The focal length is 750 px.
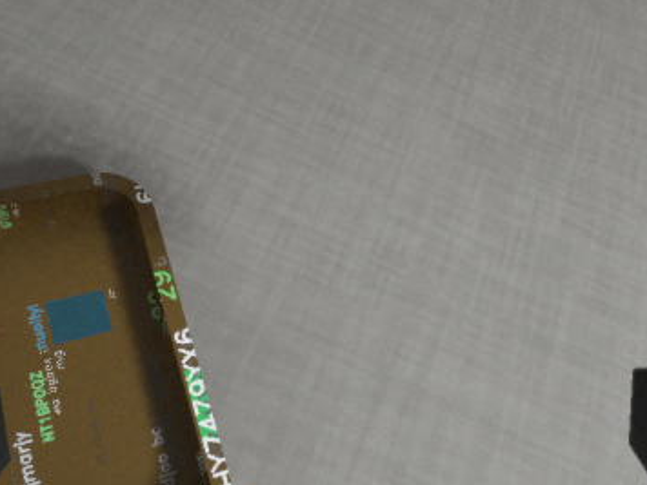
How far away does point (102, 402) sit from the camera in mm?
198

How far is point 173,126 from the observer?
0.240 m

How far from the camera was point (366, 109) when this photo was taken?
0.850 ft

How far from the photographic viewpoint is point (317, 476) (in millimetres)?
205

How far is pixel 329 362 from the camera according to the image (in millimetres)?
219

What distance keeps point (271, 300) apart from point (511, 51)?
0.141 metres

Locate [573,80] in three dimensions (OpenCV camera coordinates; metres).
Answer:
(0.097, -0.063, 0.286)

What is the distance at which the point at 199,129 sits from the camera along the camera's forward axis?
0.241m

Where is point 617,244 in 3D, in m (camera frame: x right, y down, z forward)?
(0.102, 0.001, 0.258)

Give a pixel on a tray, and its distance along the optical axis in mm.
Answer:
(68, 393), 197 mm

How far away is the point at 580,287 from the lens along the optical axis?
0.248 meters

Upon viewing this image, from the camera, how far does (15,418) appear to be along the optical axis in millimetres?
192
